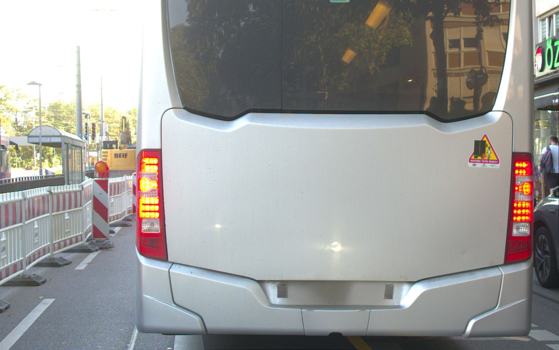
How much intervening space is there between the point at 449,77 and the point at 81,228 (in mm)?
10683

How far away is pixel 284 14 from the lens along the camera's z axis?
237 inches

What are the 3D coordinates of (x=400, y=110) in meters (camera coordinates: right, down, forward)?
(0.75, -0.37, 6.07)

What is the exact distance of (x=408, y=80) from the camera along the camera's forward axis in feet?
19.8

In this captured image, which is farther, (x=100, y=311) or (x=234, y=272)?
(x=100, y=311)

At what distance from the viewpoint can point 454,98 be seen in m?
6.09

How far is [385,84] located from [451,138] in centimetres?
51

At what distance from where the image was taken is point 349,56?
6.07 m

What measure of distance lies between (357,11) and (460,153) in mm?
1064

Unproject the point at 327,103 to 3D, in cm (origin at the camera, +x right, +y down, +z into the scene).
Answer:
(30, -41, 609)

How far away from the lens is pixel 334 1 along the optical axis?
19.8ft

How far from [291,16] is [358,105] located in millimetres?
680

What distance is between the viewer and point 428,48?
611 centimetres

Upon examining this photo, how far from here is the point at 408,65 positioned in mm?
6054

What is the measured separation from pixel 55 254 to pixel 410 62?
894 cm

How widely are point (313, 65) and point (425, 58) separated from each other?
27.4 inches

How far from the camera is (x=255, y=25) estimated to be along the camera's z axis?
606 centimetres

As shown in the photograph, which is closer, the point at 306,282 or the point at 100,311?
the point at 306,282

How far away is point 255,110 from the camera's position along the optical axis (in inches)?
239

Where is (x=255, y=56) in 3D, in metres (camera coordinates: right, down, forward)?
(-0.13, -0.69, 6.05)

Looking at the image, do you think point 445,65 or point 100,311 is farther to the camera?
point 100,311
